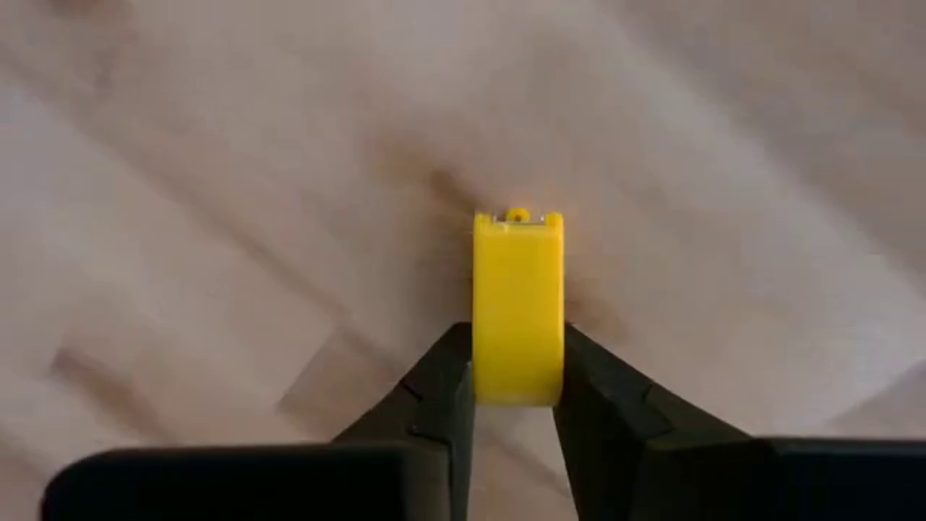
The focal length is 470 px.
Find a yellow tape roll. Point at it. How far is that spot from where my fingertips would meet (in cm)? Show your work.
Where the fingertips would meet: pixel (515, 341), depth ≈ 10.9 cm
Yellow tape roll: pixel (515, 243), depth ≈ 9.2 cm
Ahead = object depth - fingertip depth = 9.2 - 10.9 = -1.7 cm
Right of the fingertips ≈ -0.2 cm
Down from the fingertips ≈ -2.2 cm
Total distance = √(ahead² + right² + down²) = √((-1.7)² + (-0.2)² + (-2.2)²) = 2.8 cm
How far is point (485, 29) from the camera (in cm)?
9.5
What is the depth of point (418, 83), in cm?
10.1
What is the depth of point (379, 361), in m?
0.129
